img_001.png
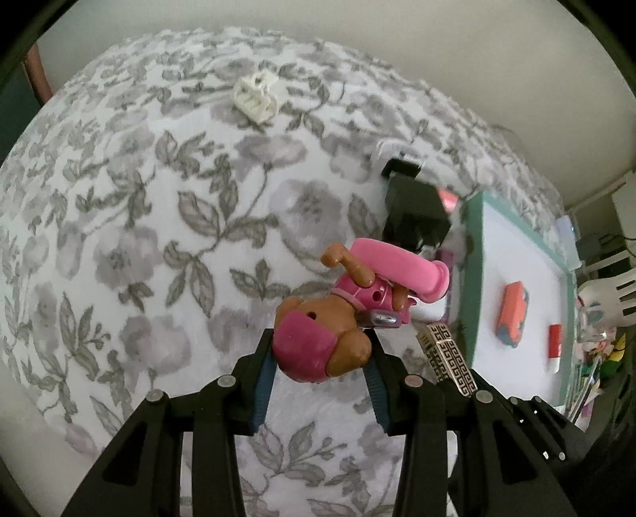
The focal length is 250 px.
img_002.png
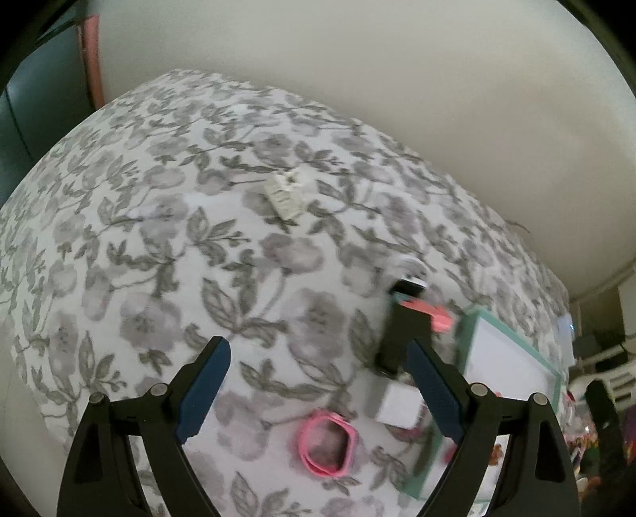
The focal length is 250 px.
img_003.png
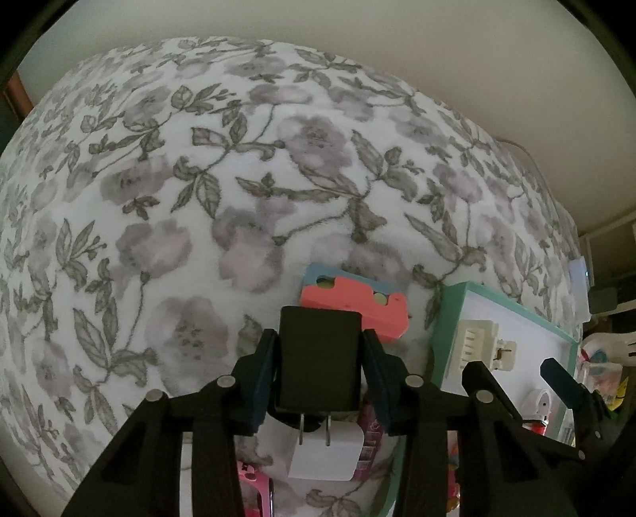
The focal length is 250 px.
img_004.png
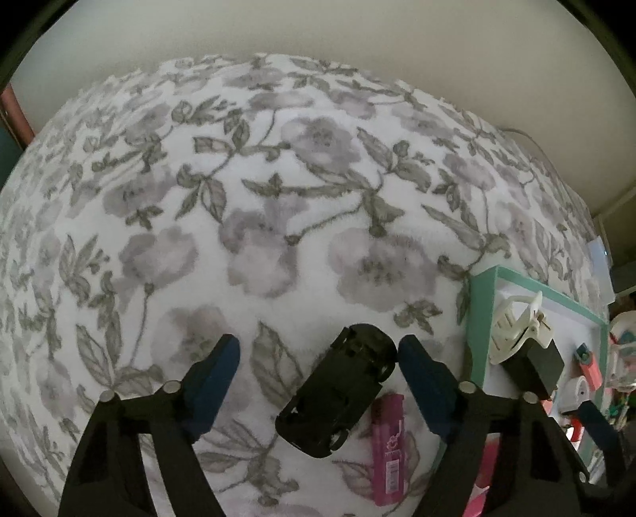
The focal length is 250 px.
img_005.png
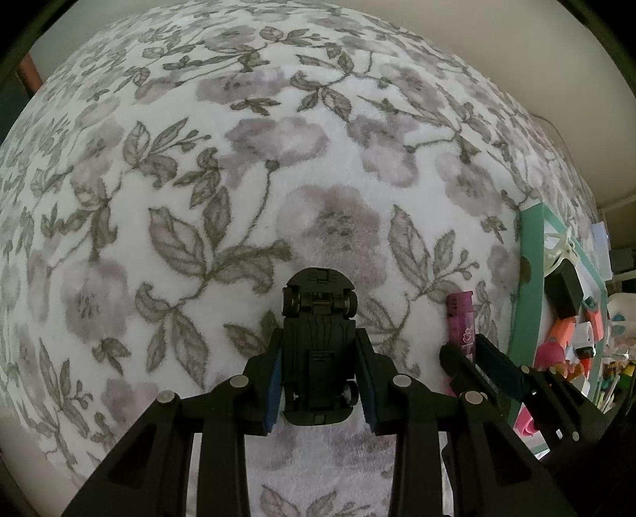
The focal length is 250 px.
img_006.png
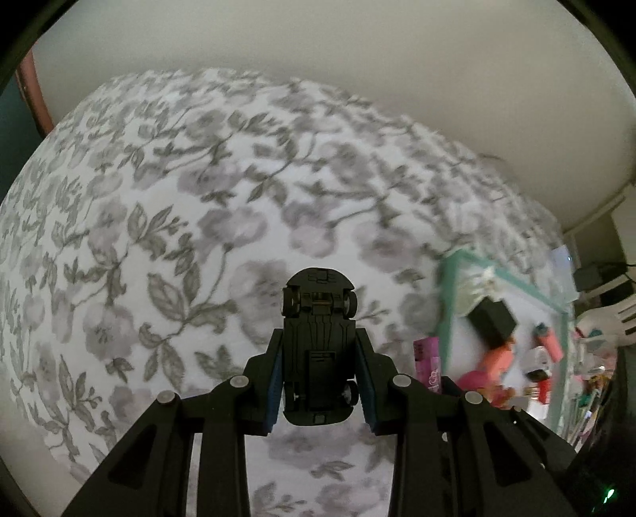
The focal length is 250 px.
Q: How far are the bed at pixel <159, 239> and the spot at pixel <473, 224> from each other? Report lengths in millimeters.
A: Roughly 386 mm
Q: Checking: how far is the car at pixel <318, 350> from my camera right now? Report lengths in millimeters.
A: Roughly 105 mm
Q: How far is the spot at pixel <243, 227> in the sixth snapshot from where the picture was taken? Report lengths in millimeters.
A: Roughly 227 mm
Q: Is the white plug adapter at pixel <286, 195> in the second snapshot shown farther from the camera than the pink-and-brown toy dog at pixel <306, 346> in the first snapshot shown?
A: Yes
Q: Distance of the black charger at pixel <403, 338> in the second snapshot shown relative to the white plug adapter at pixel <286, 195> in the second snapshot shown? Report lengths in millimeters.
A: Roughly 180 mm
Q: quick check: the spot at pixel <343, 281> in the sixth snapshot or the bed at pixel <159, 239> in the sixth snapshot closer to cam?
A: The spot at pixel <343, 281> in the sixth snapshot
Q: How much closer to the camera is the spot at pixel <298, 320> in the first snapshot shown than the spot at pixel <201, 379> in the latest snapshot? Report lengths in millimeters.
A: 76 mm
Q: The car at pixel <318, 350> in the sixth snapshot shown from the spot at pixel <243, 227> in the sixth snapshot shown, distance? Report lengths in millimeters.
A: Roughly 163 mm
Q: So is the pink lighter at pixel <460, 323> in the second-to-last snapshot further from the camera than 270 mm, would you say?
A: No
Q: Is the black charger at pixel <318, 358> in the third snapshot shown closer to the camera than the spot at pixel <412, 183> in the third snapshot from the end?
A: Yes
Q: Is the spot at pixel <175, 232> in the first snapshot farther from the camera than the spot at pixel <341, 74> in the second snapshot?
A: No
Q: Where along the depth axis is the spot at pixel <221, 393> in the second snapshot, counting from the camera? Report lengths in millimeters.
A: Roughly 186 mm
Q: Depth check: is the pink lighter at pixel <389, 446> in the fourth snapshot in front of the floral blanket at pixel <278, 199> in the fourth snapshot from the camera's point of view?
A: Yes
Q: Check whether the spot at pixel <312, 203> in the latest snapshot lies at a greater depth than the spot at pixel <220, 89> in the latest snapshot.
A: No
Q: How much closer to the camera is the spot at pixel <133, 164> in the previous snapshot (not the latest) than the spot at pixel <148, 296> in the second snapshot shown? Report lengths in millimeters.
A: 77 mm
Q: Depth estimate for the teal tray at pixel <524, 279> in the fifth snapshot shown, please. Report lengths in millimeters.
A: Roughly 157 mm
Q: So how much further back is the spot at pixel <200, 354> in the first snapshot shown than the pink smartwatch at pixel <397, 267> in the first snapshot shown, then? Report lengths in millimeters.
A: Roughly 48 mm
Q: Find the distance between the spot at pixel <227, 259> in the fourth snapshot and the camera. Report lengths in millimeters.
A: Roughly 149 mm
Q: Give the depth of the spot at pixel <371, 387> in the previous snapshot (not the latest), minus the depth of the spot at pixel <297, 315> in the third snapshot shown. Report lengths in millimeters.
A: -40 mm
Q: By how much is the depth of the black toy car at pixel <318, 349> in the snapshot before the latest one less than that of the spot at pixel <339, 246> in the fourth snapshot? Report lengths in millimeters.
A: 54 mm
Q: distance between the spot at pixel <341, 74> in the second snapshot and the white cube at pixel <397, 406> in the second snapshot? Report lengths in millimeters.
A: Roughly 553 mm
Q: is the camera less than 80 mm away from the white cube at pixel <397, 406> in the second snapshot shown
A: No
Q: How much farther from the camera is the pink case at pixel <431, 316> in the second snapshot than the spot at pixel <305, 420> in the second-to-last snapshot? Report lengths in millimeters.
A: 107 mm
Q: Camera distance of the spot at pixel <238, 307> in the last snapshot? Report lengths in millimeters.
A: Roughly 201 mm
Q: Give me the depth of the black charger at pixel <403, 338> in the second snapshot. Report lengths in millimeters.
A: Roughly 184 mm
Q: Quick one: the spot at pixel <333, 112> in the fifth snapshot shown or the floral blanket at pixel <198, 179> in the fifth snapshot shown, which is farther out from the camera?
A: The spot at pixel <333, 112> in the fifth snapshot shown
